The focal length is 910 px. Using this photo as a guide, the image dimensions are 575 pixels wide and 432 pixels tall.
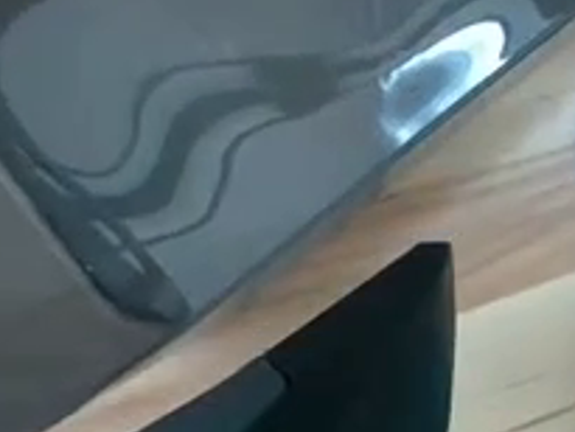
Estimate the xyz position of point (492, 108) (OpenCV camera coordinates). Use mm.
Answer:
(49, -26, 217)

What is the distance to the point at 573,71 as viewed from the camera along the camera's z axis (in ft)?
0.706

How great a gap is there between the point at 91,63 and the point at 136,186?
0.105 feet

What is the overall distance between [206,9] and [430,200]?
0.072m

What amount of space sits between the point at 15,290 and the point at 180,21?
7.2 cm

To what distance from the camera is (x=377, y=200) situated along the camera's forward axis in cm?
22.0

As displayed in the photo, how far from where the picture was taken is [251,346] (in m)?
0.222

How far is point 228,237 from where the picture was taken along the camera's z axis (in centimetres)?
22.4

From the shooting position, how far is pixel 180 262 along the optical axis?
22.6 centimetres

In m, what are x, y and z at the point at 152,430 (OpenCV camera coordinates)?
(-0.009, 0.015, 0.069)

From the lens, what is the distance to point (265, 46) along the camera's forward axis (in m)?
0.227

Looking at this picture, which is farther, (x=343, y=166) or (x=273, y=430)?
(x=343, y=166)

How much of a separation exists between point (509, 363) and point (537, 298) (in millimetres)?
16

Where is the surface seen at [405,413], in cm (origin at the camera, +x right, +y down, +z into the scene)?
(1.1, 1.7, 8.2)

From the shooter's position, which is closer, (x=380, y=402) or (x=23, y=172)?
(x=380, y=402)

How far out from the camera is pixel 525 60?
0.689ft

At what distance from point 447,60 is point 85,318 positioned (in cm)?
10.2

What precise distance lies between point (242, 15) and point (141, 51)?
2.5 centimetres

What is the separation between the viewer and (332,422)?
0.218ft

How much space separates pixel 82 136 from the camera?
232mm
